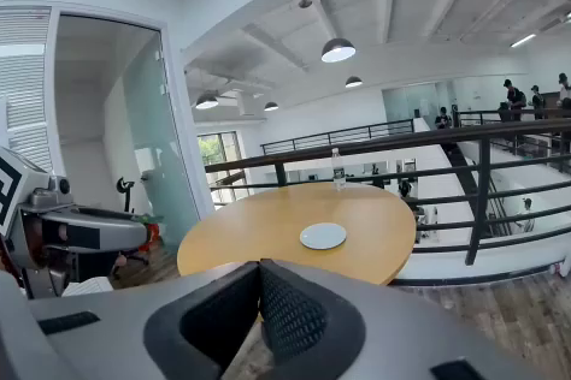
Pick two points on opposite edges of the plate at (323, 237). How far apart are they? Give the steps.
Physical size ~ 15.0 cm
Opposite edges: (300, 236), (346, 236)
Size in the image = 346 - 300 = 46 px
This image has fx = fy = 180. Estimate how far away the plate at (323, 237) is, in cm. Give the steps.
Depth = focal length * physical size / size in the image = 180 * 15.0 / 46 = 58.7 cm
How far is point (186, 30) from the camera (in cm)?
139.1
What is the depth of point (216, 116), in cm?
533.6
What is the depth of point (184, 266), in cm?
55.0
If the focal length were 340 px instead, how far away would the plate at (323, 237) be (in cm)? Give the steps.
Depth = focal length * physical size / size in the image = 340 * 15.0 / 46 = 110.9 cm
